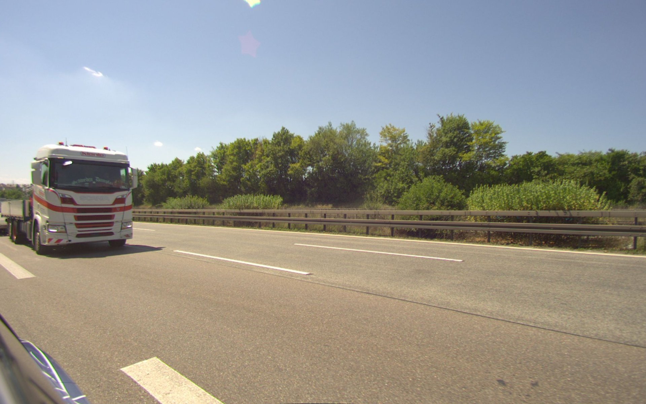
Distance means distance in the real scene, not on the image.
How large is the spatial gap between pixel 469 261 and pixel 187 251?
27.6 feet

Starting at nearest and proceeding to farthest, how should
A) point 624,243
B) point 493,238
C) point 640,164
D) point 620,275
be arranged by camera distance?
point 620,275, point 624,243, point 493,238, point 640,164

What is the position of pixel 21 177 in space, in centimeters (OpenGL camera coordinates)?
(-1028, 77, -1162)

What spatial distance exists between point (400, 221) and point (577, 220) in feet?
20.0

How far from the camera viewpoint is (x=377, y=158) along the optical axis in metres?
44.5

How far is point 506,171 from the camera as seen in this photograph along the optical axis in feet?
109

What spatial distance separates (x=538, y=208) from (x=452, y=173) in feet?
90.4

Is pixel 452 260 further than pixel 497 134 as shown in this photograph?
No

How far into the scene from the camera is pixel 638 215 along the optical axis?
9.66 metres

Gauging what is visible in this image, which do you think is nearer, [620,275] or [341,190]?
[620,275]

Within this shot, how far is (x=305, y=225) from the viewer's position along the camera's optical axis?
1897 cm

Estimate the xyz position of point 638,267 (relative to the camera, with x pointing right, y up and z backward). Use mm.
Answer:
(6959, -1403, -7280)

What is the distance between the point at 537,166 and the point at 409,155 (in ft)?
43.4

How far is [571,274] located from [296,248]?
747 cm

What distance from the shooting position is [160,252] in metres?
10.9

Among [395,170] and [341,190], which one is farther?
[341,190]

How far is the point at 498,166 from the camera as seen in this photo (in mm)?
34026

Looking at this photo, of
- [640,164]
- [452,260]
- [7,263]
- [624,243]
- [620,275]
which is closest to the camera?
[620,275]

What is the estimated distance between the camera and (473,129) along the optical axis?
1416 inches

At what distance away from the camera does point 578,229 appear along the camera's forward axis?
34.1 feet

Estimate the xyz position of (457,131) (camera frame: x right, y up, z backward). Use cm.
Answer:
(1575, 759, -3791)

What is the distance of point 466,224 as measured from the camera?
491 inches

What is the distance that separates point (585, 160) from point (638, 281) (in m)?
29.5
